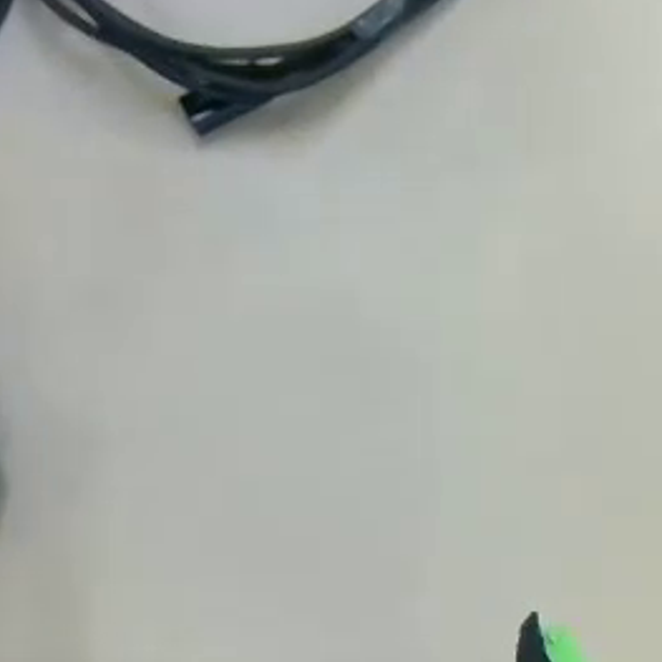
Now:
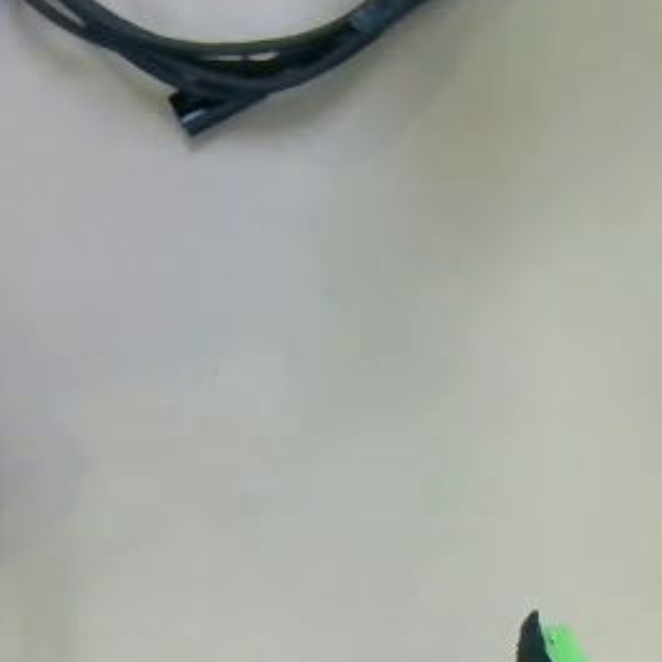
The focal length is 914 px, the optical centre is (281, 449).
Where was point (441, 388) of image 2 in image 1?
[437, 375]
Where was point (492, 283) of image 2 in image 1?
[484, 276]
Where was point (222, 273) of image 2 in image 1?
[230, 265]
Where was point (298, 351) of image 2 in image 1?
[302, 339]
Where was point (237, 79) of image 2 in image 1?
[244, 81]
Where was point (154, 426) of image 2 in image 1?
[165, 410]
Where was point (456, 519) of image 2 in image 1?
[452, 499]
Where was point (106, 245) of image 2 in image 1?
[119, 237]
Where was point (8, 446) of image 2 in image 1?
[23, 430]
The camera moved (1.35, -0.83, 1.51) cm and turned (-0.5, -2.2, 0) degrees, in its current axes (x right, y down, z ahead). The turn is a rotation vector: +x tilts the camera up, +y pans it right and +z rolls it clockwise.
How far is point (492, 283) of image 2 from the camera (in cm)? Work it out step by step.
Same point in image 1: (484, 276)
Lens distortion: small
Corrected for the turn = (484, 276) rotated by (0.5, 2.2, 0) degrees = (522, 266)
Disparity in x = 522 − 492 = 30 px
Pixels from centre = 522 − 281 = 241 px
Depth = (focal length × move right − pixels from centre × move ahead) / disparity = (914 × 1.35 − 241 × 1.51) / 30 = (1233.9 − 363.91) / 30 = 869.99 / 30 = 29.0 cm
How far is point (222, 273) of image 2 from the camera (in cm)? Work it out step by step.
Same point in image 1: (230, 265)
Lens distortion: small
Corrected for the turn = (230, 265) rotated by (0.5, 2.2, 0) degrees = (265, 257)
Disparity in x = 265 − 222 = 43 px
Pixels from centre = 265 − 281 = -16 px
Depth = (focal length × move right − pixels from centre × move ahead) / disparity = (914 × 1.35 − (-16) × 1.51) / 43 = (1233.9 − (-24.16)) / 43 = 1258.06 / 43 = 29.3 cm
